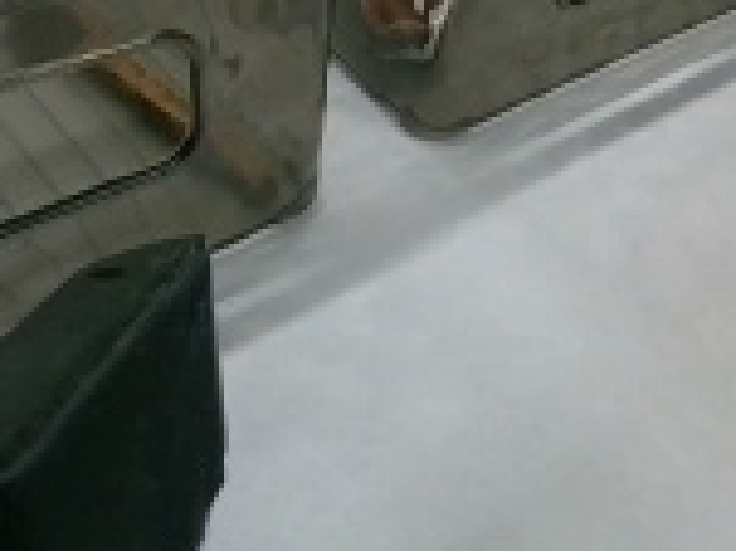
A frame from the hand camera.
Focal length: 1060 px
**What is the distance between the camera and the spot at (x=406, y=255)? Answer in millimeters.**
242 millimeters.

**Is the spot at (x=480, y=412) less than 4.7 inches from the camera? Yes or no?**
No.

